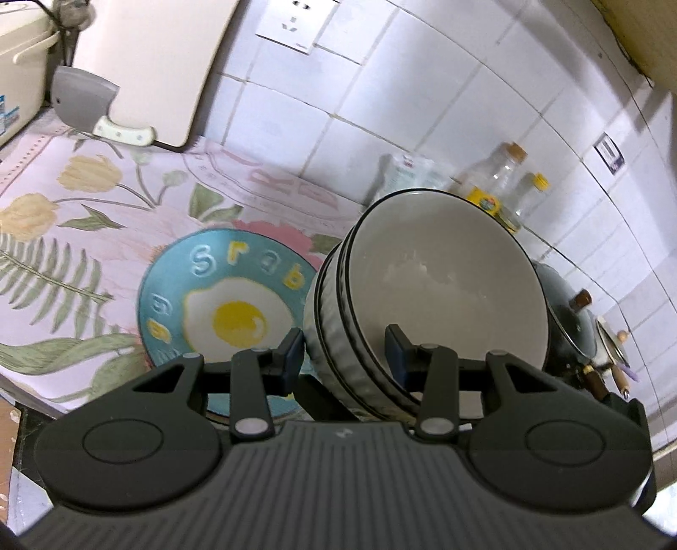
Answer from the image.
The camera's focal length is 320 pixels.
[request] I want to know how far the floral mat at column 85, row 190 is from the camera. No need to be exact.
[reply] 12 inches
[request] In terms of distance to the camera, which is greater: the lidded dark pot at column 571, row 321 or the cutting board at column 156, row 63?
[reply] the lidded dark pot
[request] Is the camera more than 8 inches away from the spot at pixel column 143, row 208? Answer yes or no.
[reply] yes
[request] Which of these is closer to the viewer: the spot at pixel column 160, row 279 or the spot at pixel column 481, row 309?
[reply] the spot at pixel column 481, row 309
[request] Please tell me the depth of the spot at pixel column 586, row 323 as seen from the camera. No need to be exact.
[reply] 21 inches
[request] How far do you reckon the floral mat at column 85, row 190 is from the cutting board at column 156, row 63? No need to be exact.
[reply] 8 inches
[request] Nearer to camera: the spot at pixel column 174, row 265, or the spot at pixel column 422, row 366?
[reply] the spot at pixel column 422, row 366
